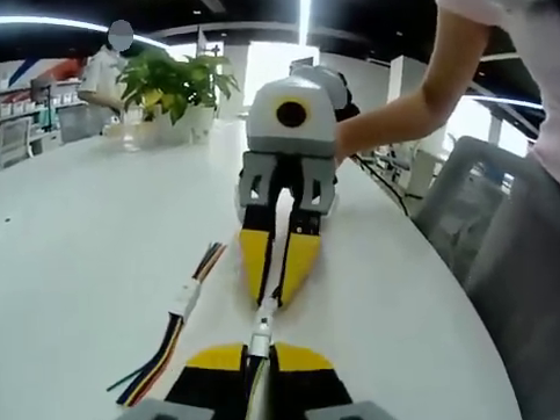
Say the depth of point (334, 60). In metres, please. 4.58 m
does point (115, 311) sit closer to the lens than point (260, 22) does Yes
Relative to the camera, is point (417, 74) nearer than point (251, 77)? Yes
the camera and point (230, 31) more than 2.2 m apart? Yes
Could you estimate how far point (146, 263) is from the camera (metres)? 0.18 m
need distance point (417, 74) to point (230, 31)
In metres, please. 4.09 m
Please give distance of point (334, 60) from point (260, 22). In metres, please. 1.79 m
